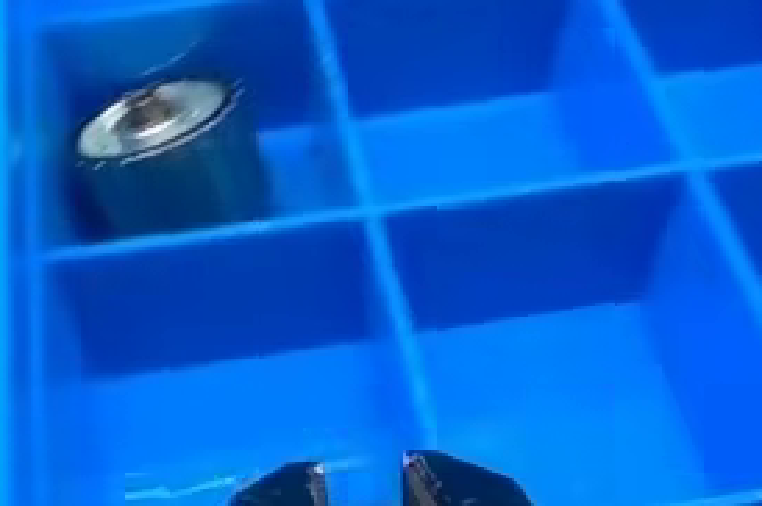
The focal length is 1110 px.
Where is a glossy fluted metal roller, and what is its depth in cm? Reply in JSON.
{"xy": [168, 159], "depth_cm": 18.2}
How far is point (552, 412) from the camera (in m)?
0.185
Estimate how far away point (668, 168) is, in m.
0.171
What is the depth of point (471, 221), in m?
0.174
